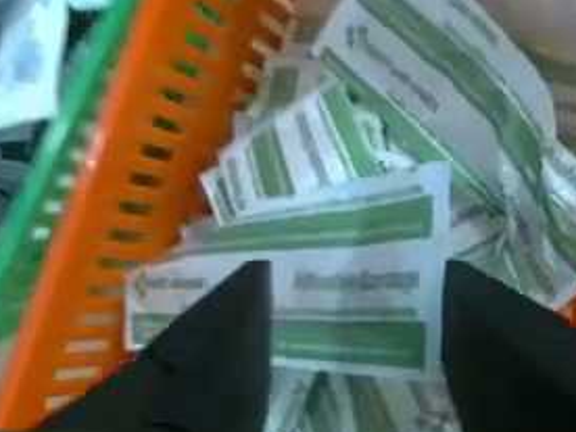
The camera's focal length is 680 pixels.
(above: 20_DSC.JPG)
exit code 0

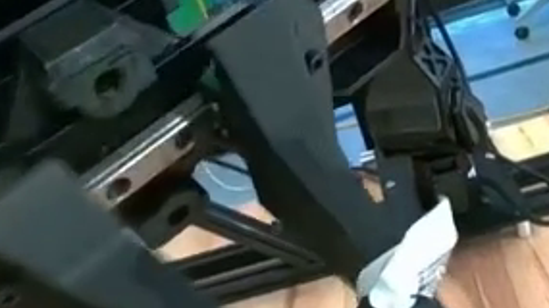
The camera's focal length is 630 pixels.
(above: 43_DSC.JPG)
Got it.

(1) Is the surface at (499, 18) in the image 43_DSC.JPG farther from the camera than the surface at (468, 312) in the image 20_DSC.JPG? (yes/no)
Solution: yes
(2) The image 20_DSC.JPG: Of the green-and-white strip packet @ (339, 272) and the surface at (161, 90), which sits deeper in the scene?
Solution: surface at (161, 90)
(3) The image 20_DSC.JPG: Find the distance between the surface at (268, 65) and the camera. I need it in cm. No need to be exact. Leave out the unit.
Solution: 17
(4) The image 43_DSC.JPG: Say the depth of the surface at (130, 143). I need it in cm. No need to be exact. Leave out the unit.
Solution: 15
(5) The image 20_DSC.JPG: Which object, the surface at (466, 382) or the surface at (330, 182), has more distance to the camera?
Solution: surface at (330, 182)
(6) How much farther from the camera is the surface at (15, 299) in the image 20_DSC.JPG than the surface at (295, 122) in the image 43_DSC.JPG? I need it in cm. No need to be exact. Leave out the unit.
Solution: 2
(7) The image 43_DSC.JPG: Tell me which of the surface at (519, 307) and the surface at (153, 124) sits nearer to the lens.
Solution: surface at (153, 124)
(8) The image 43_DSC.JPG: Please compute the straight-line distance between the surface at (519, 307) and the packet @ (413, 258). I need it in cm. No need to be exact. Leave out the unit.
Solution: 40
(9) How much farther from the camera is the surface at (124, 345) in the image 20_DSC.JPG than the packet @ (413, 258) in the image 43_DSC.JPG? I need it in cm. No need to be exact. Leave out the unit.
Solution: 6
